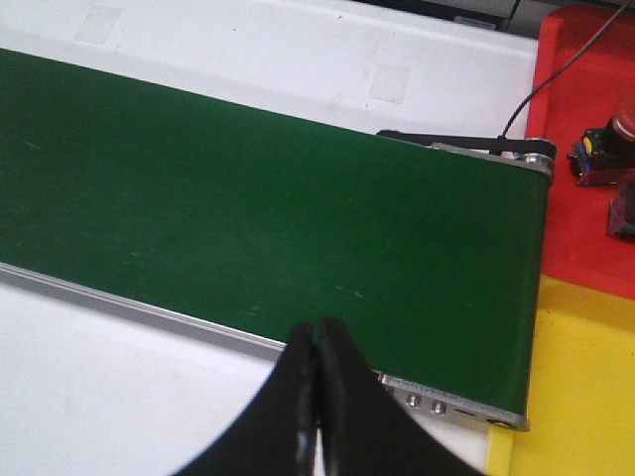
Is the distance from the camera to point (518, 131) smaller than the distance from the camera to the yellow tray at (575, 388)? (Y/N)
N

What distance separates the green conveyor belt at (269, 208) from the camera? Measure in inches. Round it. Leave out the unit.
12

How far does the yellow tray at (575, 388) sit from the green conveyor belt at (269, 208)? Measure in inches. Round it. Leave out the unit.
9

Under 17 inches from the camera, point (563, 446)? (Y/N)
Y

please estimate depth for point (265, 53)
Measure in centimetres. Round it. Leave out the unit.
44

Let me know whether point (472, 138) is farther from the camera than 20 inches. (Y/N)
N

